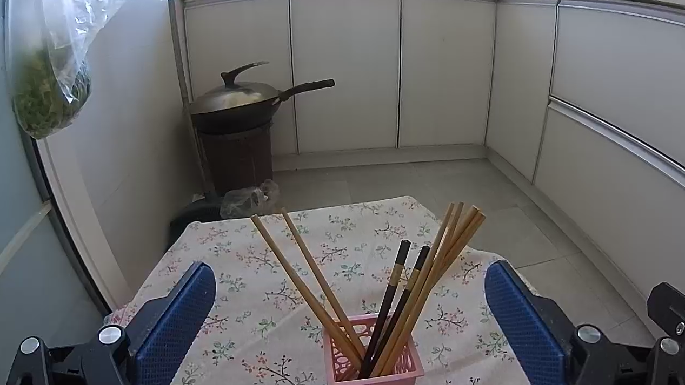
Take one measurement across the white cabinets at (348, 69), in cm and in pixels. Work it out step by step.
Actual size ≈ 38.6 cm
Endpoints: (294, 72), (397, 67)
Size in pixels = sqrt((397 - 294)^2 + (72 - 67)^2) = 103 px
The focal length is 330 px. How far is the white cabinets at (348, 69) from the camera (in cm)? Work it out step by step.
Depth = focal length * actual size / size in pixels = 330 * 38.6 / 103 = 123.7 cm
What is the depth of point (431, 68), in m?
1.228
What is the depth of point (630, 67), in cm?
56.1
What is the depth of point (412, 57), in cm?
120.1
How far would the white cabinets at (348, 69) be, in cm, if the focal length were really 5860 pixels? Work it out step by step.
Depth = focal length * actual size / size in pixels = 5860 * 38.6 / 103 = 2196.1 cm
